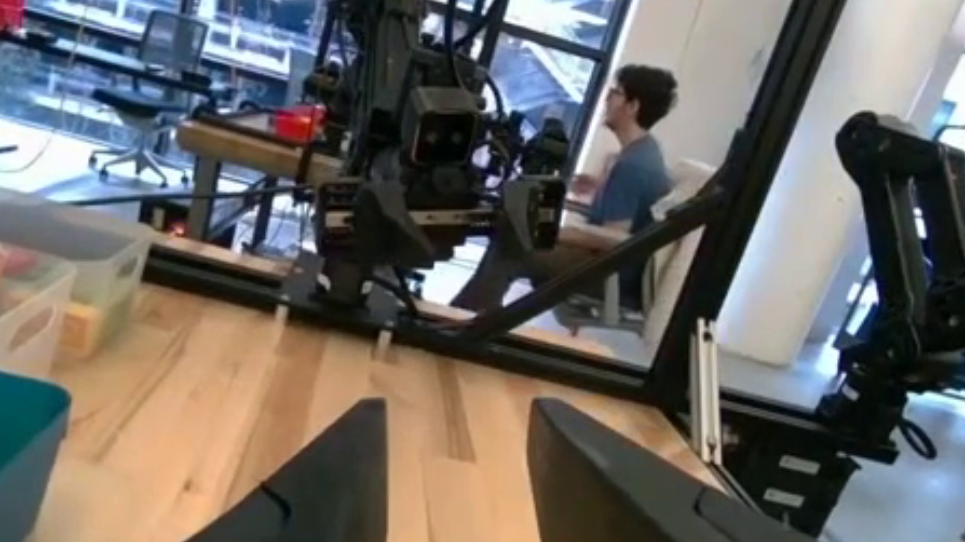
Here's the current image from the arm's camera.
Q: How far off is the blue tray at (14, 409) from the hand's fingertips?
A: 307 millimeters.
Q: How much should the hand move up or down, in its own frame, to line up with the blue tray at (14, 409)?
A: 108 millimeters down.
